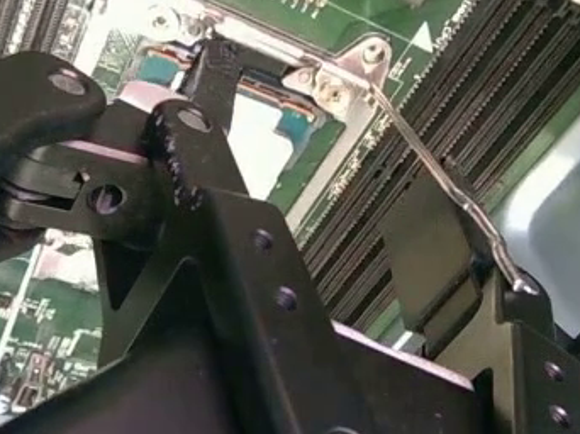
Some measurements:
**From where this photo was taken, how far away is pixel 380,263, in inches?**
Approx. 8.4in.

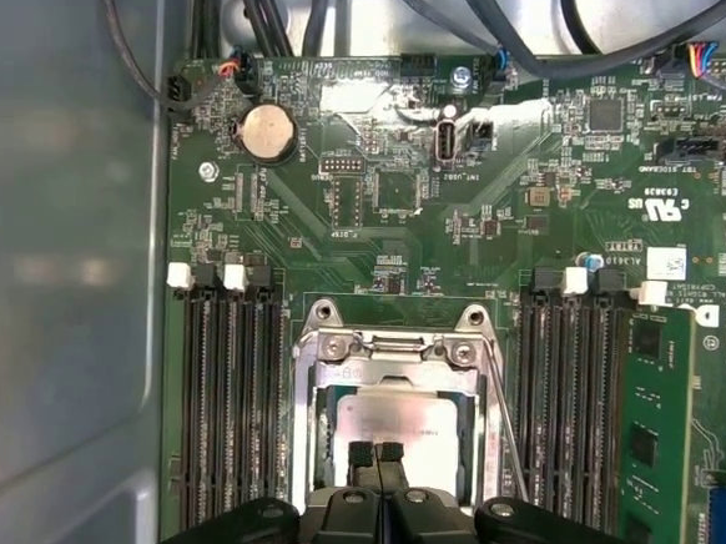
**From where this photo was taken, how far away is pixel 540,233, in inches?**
Approx. 7.1in.

